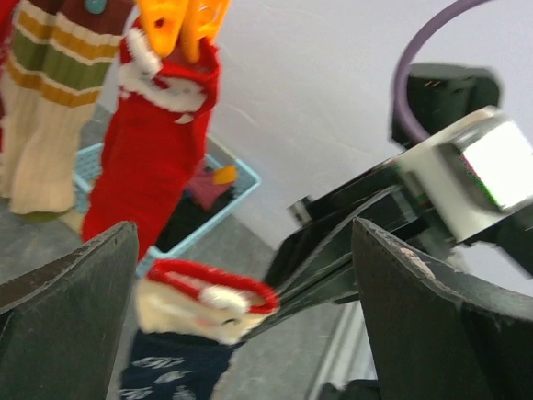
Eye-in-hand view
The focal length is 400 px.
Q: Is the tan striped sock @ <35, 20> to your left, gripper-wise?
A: yes
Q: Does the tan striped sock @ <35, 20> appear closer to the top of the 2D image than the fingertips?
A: yes
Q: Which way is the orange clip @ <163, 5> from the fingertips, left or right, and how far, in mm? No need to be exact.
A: left 37 mm
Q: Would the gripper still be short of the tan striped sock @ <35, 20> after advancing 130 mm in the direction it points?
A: yes
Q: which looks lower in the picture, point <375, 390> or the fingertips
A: point <375, 390>
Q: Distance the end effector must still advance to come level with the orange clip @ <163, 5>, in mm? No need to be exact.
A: 98 mm
